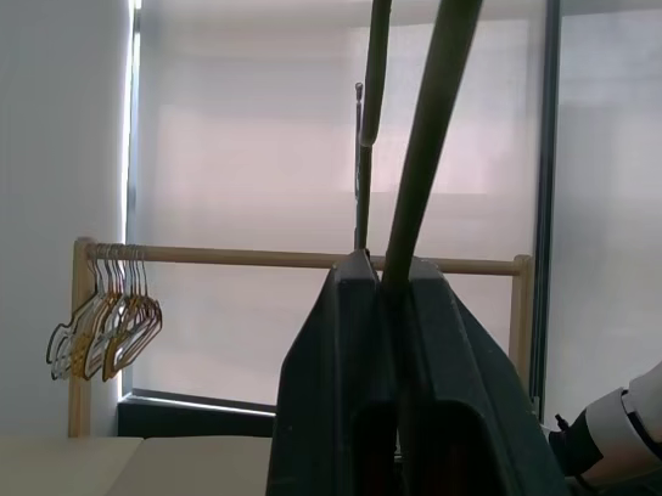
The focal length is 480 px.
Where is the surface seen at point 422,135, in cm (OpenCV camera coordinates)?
(1.2, -1.5, 6.1)

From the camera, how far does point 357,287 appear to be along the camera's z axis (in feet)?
0.24

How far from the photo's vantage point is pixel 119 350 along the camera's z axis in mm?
827

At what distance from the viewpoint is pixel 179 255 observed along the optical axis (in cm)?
83.9

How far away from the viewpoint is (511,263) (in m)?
0.84

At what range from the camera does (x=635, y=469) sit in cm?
34.6

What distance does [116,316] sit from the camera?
819 millimetres

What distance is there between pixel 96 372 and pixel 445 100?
79.7 cm

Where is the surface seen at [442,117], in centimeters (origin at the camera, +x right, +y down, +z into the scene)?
(1.4, -1.6, 6.0)

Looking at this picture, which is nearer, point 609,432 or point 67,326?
point 609,432

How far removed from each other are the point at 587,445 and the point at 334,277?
38.5 cm

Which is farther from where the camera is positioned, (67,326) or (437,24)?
(67,326)

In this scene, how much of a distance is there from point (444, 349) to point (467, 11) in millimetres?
43

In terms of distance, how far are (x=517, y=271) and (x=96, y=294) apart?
740 millimetres

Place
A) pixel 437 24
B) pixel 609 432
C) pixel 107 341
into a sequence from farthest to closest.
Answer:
1. pixel 107 341
2. pixel 609 432
3. pixel 437 24

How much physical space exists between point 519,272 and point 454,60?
0.85 metres

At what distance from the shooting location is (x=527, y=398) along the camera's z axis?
0.07 metres

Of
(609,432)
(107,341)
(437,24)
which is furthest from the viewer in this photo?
(107,341)

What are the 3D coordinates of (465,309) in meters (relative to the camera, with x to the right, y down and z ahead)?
(0.021, 0.009, 0.074)

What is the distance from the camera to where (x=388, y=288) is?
77 millimetres

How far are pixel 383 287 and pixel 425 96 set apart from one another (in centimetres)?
3.1

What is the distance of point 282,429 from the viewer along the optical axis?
62mm
